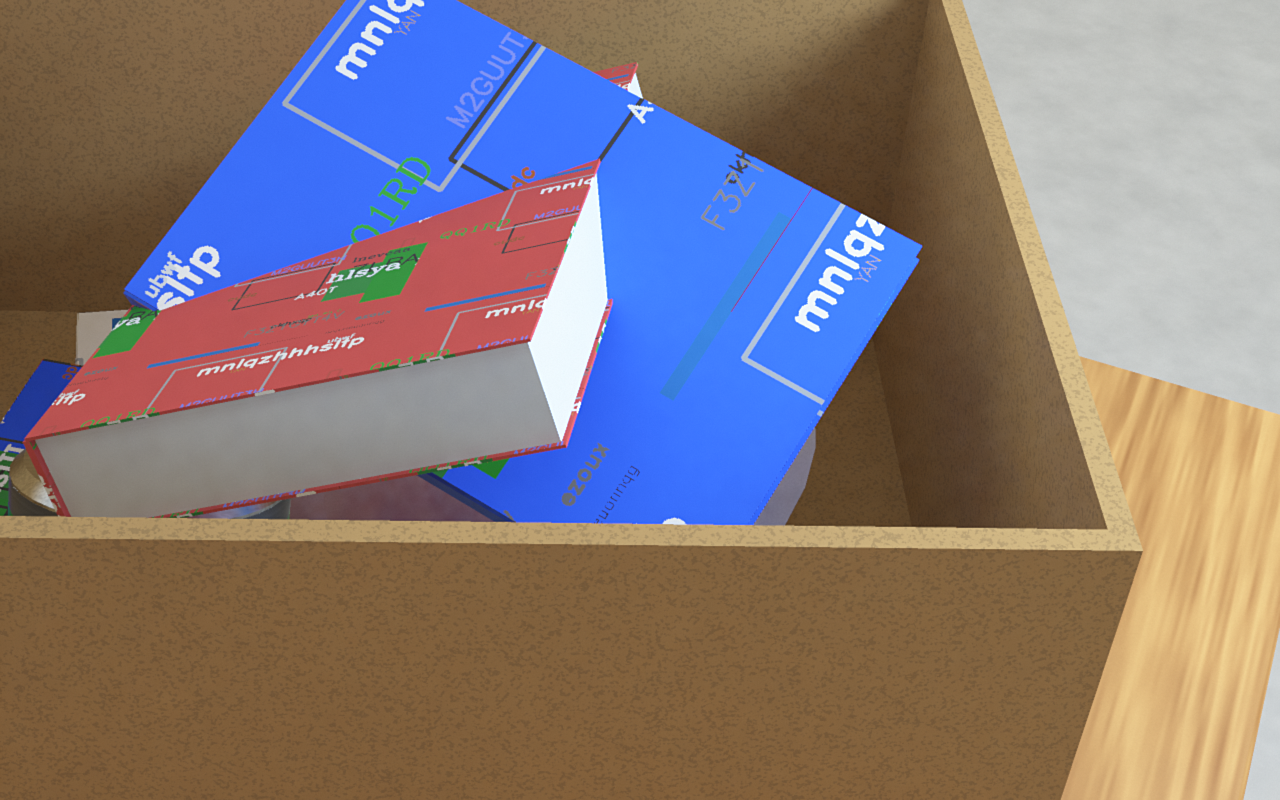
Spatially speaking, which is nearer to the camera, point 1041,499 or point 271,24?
point 1041,499

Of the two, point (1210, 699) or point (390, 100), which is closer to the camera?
point (390, 100)

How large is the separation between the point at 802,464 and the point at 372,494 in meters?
0.148

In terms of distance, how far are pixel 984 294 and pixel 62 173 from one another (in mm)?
361

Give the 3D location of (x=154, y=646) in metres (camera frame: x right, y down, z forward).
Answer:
(-0.125, 0.064, 0.503)

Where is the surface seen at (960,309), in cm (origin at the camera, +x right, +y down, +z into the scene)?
(10.9, -3.1, 66.4)

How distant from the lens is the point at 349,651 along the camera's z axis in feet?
1.666

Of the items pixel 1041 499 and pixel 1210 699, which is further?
pixel 1210 699

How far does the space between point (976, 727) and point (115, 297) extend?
0.421 metres

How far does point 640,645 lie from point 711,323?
0.119 m

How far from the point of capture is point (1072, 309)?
1.914 meters

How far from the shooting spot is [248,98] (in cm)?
73.6

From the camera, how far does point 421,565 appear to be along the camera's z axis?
1.600 feet

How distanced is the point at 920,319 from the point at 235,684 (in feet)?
1.040

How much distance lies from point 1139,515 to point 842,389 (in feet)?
0.417

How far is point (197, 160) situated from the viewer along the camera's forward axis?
0.754 meters

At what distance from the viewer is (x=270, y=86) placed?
733mm

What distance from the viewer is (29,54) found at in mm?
720

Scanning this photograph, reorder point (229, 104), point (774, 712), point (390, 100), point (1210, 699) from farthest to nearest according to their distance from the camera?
point (229, 104)
point (1210, 699)
point (390, 100)
point (774, 712)

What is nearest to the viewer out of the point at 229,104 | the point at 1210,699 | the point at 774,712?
the point at 774,712

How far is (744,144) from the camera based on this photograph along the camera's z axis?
76.0 centimetres

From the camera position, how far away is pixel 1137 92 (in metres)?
2.225

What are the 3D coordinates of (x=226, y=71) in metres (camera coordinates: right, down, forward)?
(-0.154, -0.122, 0.728)
